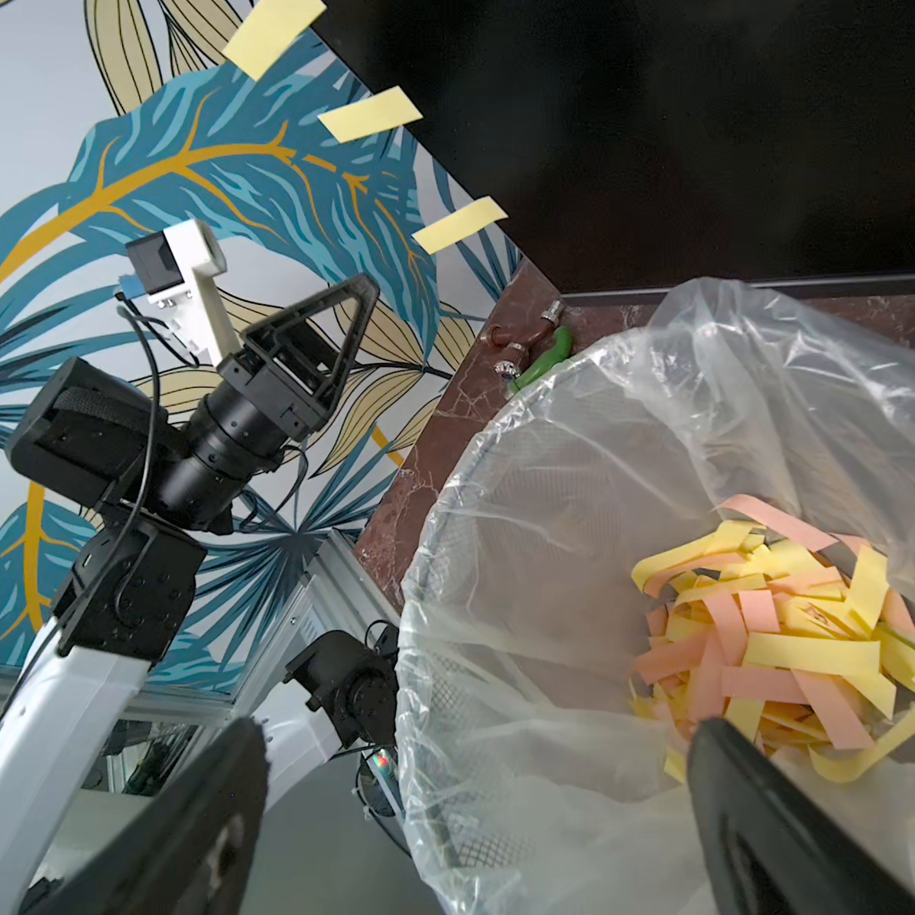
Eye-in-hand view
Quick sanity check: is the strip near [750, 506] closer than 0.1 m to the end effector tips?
no
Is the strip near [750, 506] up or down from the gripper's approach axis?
down
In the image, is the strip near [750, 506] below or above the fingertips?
above
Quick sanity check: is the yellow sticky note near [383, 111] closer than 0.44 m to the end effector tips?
yes
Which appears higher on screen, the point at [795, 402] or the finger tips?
the point at [795, 402]
